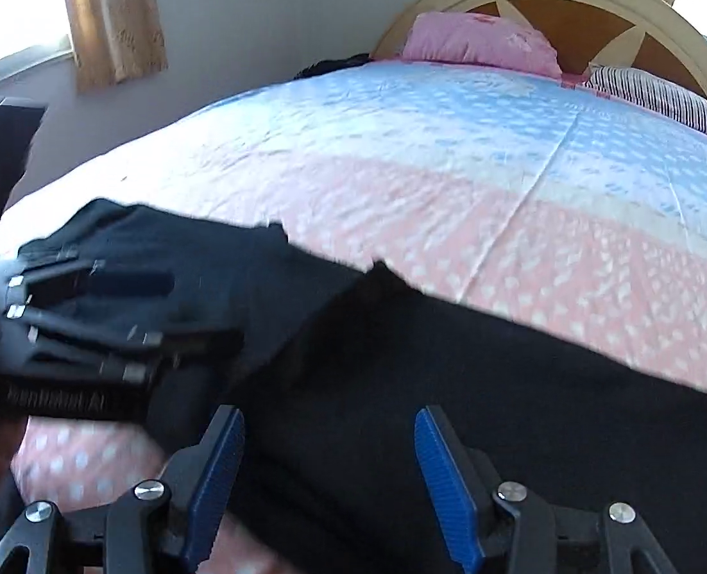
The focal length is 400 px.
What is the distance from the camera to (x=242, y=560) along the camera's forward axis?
4.82 inches

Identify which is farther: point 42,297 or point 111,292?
point 111,292

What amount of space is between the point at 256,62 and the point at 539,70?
135.5 centimetres

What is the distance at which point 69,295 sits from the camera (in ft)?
0.560

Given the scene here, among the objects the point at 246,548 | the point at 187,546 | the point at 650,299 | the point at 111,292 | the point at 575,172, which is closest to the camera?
the point at 187,546

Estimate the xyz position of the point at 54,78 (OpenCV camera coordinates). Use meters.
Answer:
(-1.048, -0.782, 0.971)

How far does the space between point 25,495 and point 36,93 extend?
4.830ft

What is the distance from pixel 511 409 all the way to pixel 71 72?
162.7 cm

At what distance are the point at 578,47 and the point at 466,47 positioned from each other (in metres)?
0.592

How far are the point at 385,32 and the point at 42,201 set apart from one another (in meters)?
1.802

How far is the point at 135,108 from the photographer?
130.0 cm

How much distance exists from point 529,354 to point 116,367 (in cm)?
17.5

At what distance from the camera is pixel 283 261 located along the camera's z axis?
0.849 feet

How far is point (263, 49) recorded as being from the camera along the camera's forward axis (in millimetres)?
1748

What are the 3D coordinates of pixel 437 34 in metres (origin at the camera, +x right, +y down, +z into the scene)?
(0.323, -0.928, 1.215)

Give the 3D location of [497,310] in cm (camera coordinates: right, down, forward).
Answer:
(8.8, 1.3, 23.1)

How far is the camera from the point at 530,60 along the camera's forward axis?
1102mm

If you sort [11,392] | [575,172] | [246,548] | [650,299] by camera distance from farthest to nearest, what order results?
[575,172] → [650,299] → [246,548] → [11,392]

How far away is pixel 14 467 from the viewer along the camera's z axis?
0.478 feet

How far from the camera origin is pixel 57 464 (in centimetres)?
15.2

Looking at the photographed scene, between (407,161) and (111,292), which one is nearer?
(111,292)

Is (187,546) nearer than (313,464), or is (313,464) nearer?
(187,546)

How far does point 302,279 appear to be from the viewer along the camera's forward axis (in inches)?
9.46
